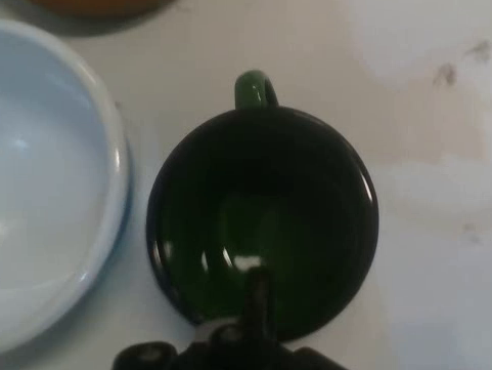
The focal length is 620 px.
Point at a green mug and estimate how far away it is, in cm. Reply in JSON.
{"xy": [265, 188], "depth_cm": 25.7}
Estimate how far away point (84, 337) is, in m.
0.296
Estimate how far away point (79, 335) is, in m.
0.297
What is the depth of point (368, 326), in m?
0.283
